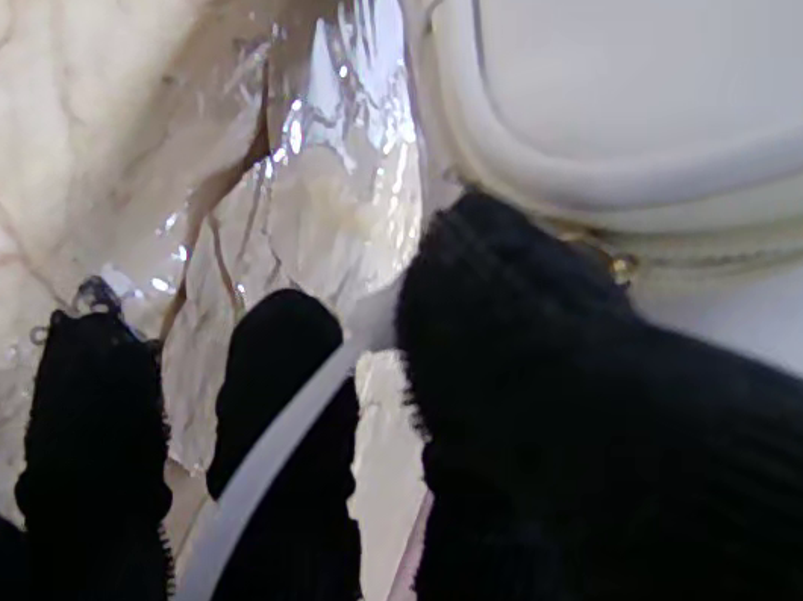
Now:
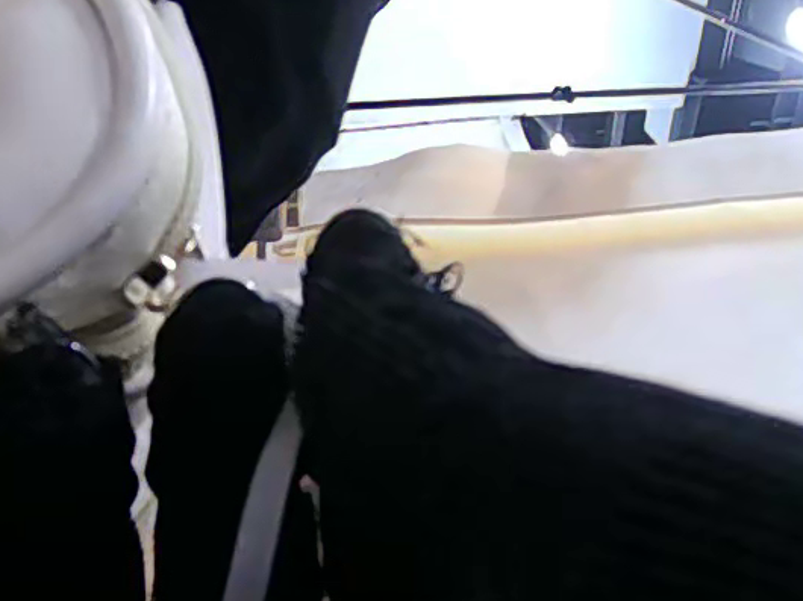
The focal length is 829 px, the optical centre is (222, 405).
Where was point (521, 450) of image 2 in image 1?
on the gripper
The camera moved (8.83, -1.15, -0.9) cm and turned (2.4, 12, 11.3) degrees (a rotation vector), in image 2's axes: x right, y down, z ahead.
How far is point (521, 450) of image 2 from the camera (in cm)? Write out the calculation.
In image 1: it moves with the camera, so can't triangulate
Estimated depth ~ 6.4 cm
